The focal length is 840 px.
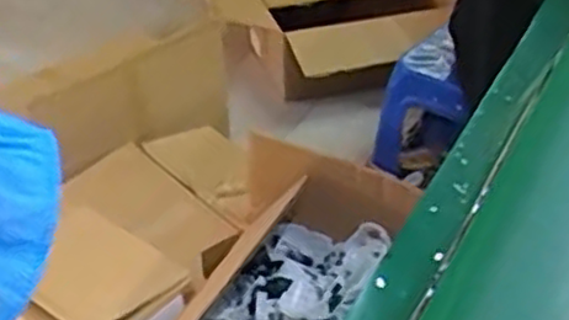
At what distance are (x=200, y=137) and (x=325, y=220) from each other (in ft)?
2.081

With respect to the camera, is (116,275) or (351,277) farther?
(116,275)

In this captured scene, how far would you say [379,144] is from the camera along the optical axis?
5.760 ft

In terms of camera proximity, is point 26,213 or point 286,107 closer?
point 26,213

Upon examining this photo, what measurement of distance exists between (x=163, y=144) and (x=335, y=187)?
691mm

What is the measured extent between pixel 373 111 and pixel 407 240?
1.382m

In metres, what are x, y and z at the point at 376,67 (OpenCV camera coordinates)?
(0.223, -0.225, 2.033)

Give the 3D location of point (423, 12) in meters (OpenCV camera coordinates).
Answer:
(0.336, -0.355, 2.027)

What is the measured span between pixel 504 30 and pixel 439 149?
0.399 meters

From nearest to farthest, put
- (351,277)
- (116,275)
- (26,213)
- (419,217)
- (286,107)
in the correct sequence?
1. (26,213)
2. (419,217)
3. (351,277)
4. (116,275)
5. (286,107)

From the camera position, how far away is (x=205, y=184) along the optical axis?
1.606 metres

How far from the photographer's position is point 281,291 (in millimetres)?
1101

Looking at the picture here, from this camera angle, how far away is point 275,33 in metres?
2.152

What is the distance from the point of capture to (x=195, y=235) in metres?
1.548

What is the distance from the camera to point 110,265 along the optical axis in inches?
49.13

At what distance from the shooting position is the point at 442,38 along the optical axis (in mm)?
1569

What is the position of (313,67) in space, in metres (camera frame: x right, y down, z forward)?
(0.074, -0.231, 2.107)

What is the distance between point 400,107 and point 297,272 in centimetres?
60.5

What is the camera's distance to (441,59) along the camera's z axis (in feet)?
5.065

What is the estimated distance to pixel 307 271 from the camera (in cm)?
114.6

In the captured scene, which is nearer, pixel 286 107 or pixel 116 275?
pixel 116 275

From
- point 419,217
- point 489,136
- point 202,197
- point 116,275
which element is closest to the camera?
point 419,217

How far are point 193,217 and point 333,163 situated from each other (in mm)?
508
